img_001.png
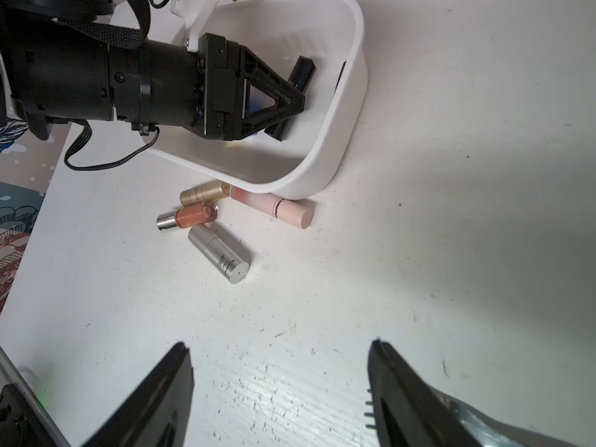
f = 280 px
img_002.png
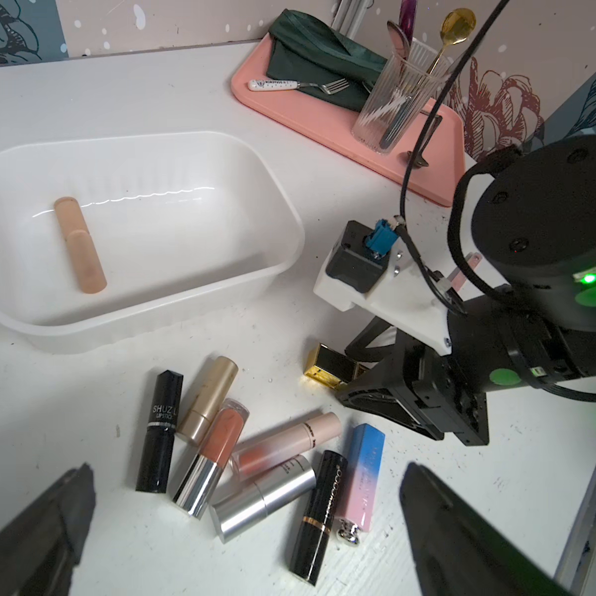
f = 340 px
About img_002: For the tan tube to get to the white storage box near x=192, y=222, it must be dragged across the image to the right.
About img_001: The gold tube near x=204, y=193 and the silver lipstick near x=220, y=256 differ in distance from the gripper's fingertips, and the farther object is the gold tube.
